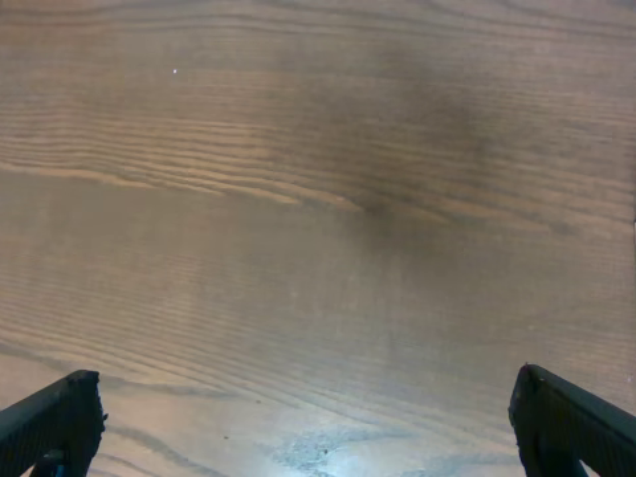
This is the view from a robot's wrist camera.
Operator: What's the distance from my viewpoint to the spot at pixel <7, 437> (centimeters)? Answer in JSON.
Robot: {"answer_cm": 6.4}
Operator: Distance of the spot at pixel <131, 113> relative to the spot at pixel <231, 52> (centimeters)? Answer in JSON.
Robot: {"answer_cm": 13.0}
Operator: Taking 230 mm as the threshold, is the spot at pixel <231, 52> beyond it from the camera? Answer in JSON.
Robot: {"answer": true}
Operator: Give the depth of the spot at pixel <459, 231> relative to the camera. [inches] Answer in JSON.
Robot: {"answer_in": 15.2}
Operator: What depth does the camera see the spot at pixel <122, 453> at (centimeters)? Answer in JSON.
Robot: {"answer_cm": 37.7}
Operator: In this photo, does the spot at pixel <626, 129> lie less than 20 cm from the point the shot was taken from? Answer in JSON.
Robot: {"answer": false}
